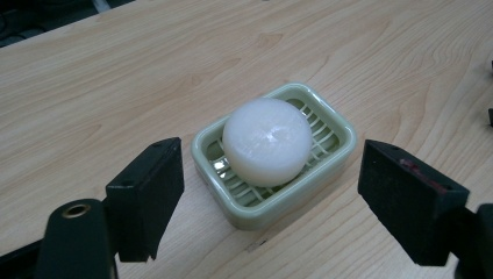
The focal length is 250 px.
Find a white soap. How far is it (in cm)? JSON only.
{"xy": [268, 140], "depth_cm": 17.5}
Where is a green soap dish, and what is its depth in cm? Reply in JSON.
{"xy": [250, 213], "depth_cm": 17.2}
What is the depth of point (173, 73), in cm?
27.9
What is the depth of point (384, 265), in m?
0.18
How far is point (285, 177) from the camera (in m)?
0.18
